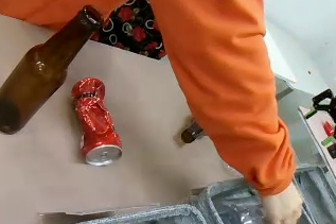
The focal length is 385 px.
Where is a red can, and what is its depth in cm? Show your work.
Location: (93, 122)
Edge pixels: (78, 124), (112, 119)
Size in the image = √((112 − 78)² + (124 − 119)²) = 34 px
Real size ≈ 4.8 cm
Depth = focal length × real size / size in the image = 385 × 4.8 / 34 = 54.4 cm
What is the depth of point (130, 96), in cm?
67.8
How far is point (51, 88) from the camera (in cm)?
38.7
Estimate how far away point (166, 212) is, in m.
0.474
